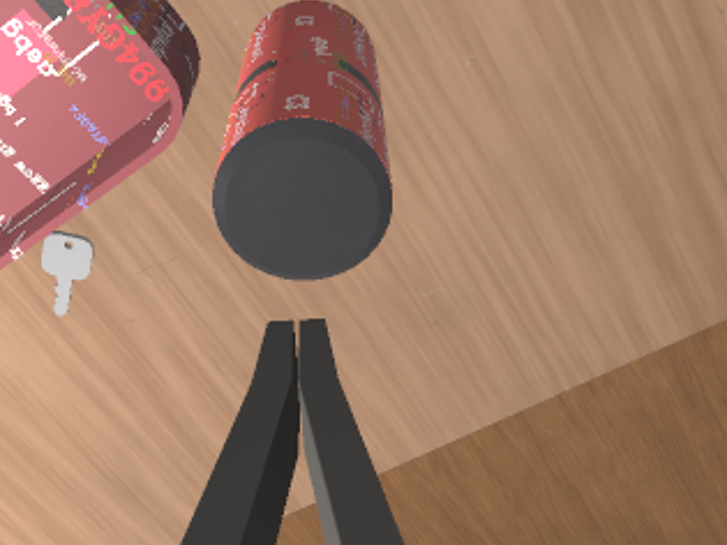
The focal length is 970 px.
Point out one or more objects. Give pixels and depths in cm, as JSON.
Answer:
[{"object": "can", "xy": [305, 146], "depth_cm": 27.1}, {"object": "key", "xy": [65, 264], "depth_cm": 43.8}]

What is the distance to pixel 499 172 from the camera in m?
0.424

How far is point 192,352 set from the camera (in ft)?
1.535

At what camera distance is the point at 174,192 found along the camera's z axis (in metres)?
0.425

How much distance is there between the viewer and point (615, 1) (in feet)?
1.272

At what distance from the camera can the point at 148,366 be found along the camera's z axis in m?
0.471

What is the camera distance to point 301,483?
51.2cm
